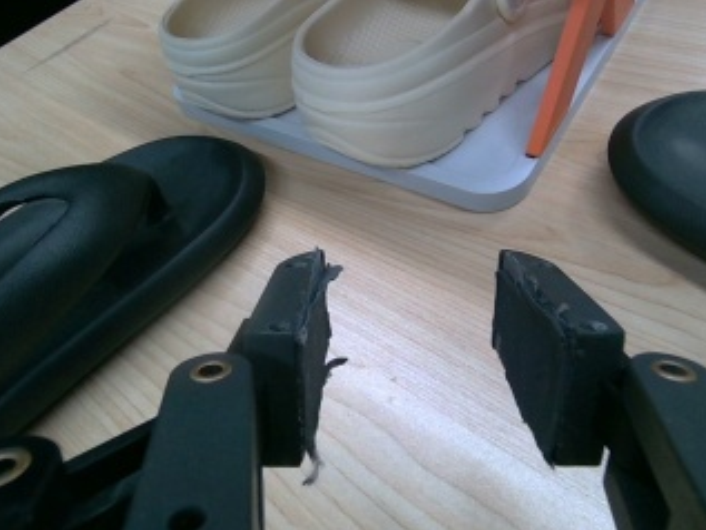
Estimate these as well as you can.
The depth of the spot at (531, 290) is 8.5 cm.
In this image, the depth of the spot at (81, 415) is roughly 20.5 cm.
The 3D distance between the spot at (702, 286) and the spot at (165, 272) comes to 22.1 cm.
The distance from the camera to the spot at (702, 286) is 18.1 cm.
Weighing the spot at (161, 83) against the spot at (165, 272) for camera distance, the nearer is the spot at (165, 272).
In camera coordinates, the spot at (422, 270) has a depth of 21.2 cm.
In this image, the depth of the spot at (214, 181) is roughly 24.7 cm.
